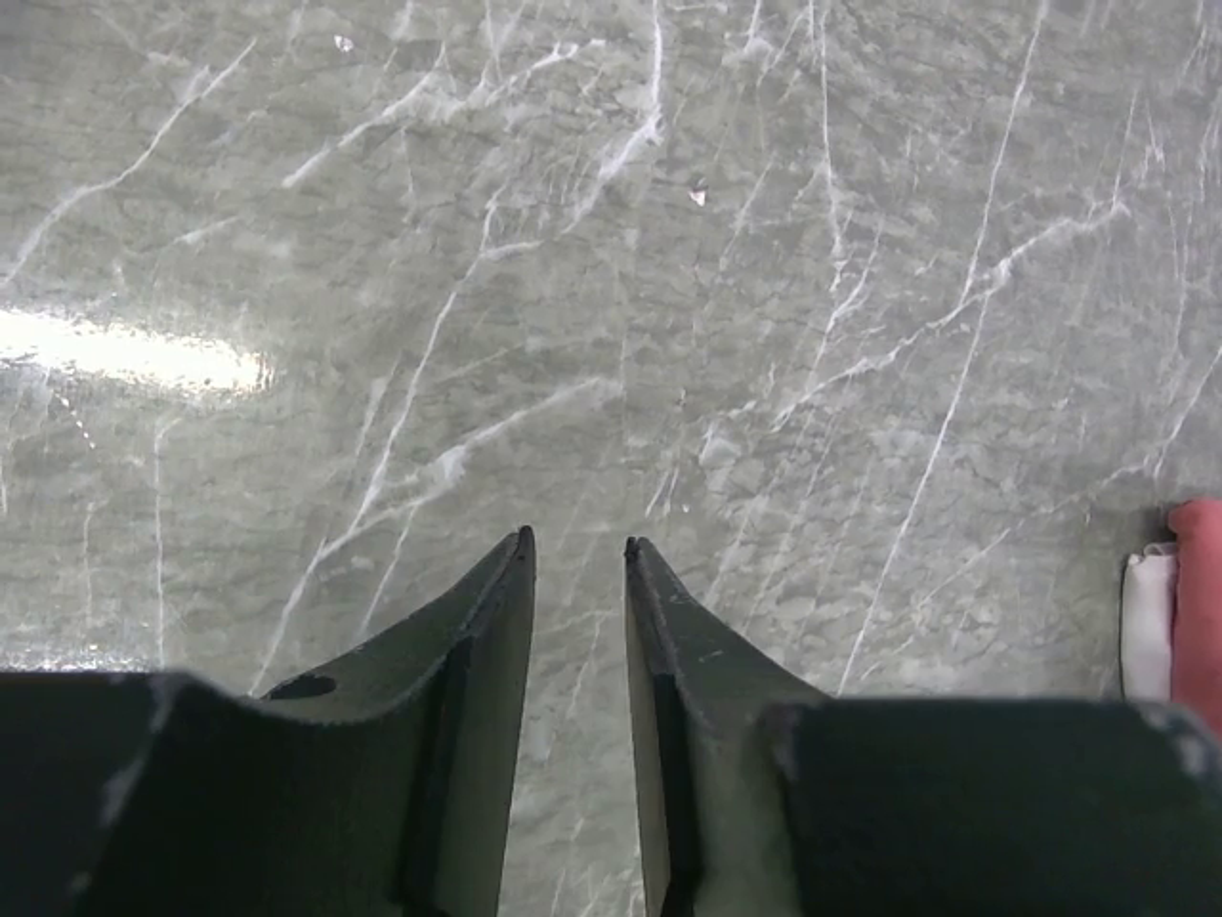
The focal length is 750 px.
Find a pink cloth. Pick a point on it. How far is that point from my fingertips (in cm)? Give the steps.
Where the fingertips would meet: at (578, 552), depth ≈ 14.9 cm
Pink cloth: at (1198, 520), depth ≈ 50.7 cm
Forward = object depth - fingertip depth = 50.7 - 14.9 = 35.8 cm
Right of the fingertips ≈ 41.1 cm
Down from the fingertips ≈ 2.2 cm
Straight-line distance = sqrt(forward^2 + right^2 + down^2) = sqrt(35.8^2 + 41.1^2 + 2.2^2) = 54.5 cm
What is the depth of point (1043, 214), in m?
0.499
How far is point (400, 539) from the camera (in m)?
0.317
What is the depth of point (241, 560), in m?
0.291
